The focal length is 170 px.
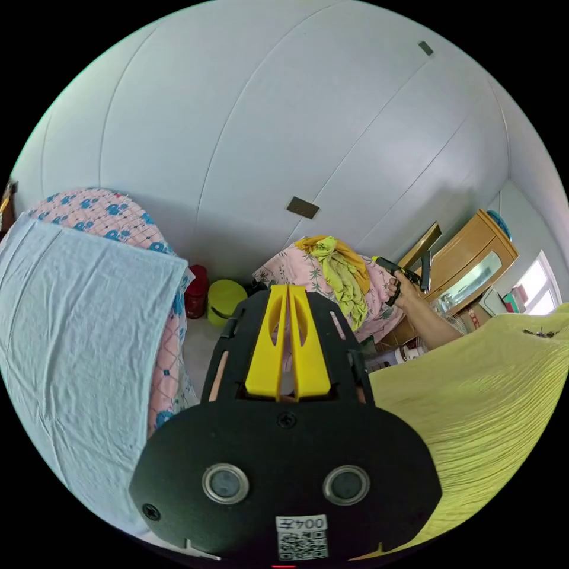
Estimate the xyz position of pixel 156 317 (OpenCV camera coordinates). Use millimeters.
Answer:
(-330, 71, 346)

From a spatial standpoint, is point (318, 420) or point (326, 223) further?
point (326, 223)

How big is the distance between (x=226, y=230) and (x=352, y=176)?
0.77 m

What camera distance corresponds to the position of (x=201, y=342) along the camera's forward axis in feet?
4.19

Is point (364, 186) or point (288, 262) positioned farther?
point (288, 262)

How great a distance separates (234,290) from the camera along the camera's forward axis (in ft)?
4.26

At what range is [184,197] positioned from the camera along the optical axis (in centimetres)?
68.8

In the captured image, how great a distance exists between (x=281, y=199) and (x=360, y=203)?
478 millimetres

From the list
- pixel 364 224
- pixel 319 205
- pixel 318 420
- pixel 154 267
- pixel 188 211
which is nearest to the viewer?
pixel 318 420

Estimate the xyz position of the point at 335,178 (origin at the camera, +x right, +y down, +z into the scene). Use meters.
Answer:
(0.260, -0.577, 0.742)

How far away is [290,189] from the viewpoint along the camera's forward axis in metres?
0.78

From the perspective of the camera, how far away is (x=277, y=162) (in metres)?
0.65

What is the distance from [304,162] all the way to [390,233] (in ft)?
2.80

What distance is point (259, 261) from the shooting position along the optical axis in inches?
46.00

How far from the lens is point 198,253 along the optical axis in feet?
3.31

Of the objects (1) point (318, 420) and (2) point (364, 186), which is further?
(2) point (364, 186)

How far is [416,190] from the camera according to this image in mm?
780

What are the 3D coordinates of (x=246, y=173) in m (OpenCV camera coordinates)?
(-0.189, -0.545, 0.671)

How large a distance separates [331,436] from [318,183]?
0.95 metres

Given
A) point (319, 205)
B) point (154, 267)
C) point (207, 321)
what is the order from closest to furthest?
point (154, 267), point (319, 205), point (207, 321)

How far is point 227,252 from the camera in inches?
41.46

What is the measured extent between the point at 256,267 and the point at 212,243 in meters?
0.37

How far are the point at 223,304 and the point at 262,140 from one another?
1.06 metres
